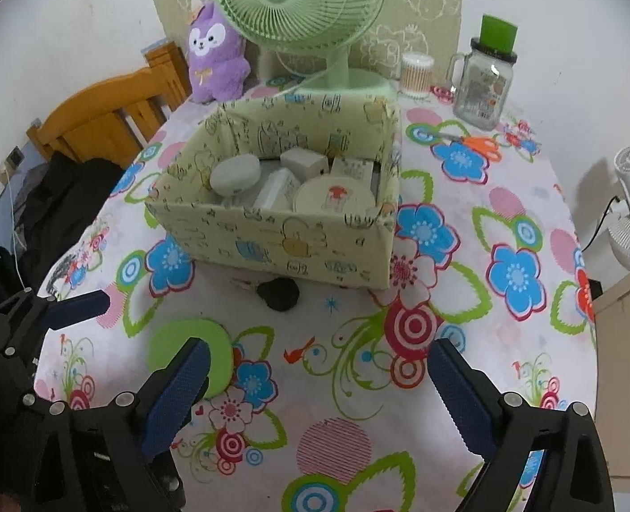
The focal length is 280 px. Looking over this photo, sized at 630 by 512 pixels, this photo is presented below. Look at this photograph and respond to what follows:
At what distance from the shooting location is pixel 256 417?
0.192 meters

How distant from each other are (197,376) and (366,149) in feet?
0.845

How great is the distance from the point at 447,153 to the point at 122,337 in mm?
453

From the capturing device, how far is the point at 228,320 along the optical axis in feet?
0.780

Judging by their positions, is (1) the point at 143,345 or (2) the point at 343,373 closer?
(2) the point at 343,373

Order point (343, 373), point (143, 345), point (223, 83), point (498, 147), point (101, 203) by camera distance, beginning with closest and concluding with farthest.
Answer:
point (343, 373) < point (143, 345) < point (498, 147) < point (223, 83) < point (101, 203)

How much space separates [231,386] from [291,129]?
0.255 metres

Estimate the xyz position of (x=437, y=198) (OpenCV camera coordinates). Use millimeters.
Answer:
(136, -65, 280)

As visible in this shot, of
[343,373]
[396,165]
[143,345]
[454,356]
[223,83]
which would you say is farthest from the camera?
[223,83]

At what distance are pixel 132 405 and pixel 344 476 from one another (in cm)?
17.9

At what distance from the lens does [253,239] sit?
0.641 feet

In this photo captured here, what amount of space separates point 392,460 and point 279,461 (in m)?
0.089

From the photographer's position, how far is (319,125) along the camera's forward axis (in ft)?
0.850

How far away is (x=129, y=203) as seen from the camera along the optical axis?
341mm

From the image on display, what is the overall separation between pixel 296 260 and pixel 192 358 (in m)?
0.123

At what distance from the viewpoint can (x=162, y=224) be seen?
0.212m

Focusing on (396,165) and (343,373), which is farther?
(343,373)

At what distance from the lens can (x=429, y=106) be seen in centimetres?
37.7

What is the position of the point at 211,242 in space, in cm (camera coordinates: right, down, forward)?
(-8.6, -1.2, 21.7)

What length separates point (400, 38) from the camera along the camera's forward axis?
35.9cm

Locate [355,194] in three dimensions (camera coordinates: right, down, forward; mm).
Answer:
(37, -56, 243)

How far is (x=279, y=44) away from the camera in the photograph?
0.273m

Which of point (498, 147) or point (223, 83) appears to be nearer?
point (498, 147)
